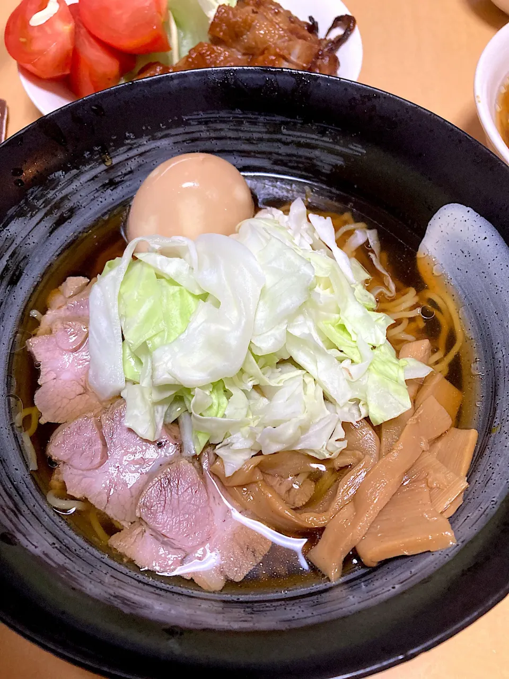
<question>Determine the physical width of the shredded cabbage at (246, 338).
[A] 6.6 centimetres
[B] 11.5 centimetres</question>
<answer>B</answer>
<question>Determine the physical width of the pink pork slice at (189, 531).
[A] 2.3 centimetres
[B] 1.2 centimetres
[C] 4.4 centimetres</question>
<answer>C</answer>
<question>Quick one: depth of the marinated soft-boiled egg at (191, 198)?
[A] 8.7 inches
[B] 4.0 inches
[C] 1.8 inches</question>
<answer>A</answer>
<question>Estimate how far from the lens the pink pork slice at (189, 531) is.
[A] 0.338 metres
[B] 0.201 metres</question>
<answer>B</answer>
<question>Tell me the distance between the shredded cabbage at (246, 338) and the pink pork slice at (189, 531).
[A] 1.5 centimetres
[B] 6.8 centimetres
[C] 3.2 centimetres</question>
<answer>B</answer>
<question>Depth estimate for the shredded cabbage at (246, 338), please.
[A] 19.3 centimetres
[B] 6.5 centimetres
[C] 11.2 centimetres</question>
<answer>A</answer>
